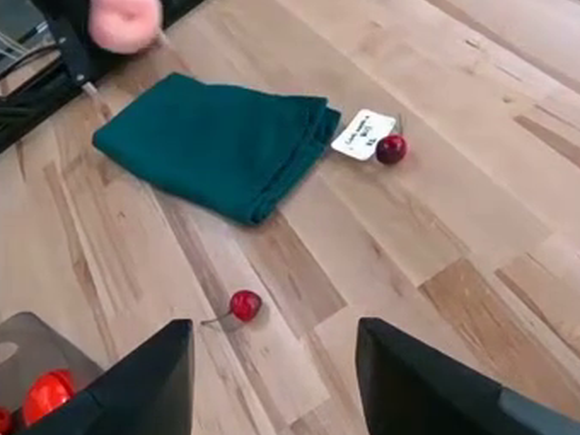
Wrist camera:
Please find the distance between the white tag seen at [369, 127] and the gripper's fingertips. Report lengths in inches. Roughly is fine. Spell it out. fifteen inches
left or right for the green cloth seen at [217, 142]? left
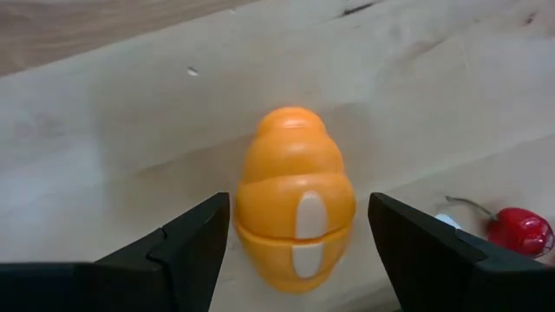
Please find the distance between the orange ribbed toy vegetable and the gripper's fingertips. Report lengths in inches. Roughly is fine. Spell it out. one inch
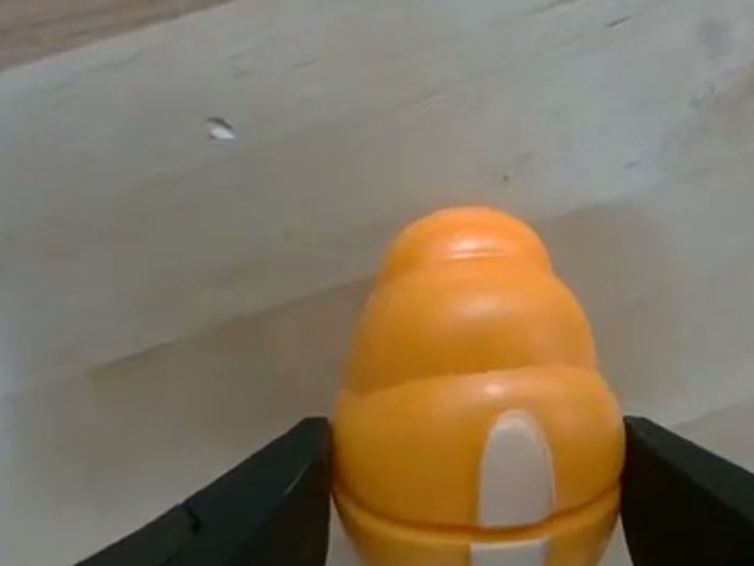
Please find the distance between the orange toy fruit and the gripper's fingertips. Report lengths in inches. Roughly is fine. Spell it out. one inch
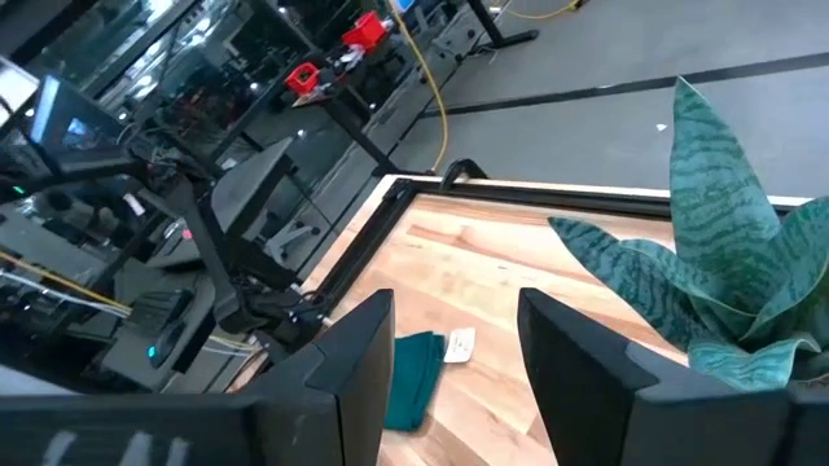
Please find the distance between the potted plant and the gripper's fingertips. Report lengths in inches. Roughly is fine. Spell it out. nine inches
